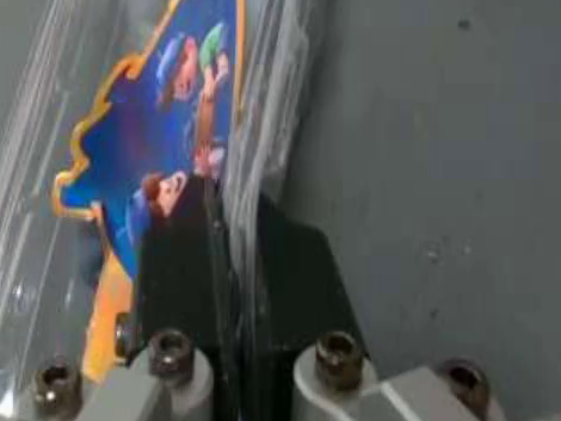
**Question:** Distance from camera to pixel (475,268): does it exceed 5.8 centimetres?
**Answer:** Yes

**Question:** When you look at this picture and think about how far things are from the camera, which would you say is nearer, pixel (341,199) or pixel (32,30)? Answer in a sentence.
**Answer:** Pretty sure it's pixel (341,199).

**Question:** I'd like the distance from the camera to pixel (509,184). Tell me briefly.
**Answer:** 12.3 centimetres, roughly.

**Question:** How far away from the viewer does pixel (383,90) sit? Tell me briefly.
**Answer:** Approximately 14.5 centimetres.

